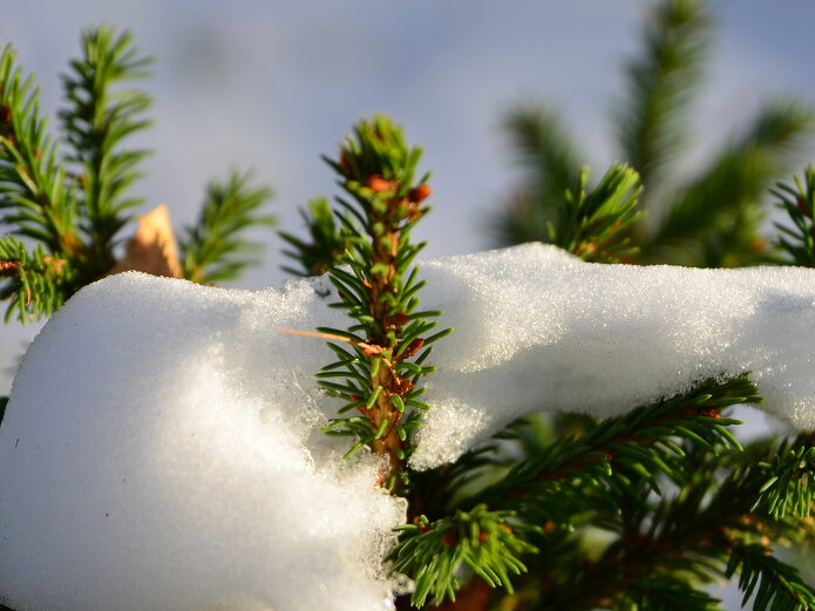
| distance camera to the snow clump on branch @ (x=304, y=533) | 187 mm |
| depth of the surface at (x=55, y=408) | 197 mm |
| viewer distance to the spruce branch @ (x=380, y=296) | 177 mm |
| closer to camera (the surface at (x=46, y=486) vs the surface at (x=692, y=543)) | the surface at (x=46, y=486) |
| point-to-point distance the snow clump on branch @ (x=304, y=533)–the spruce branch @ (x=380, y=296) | 45 mm |
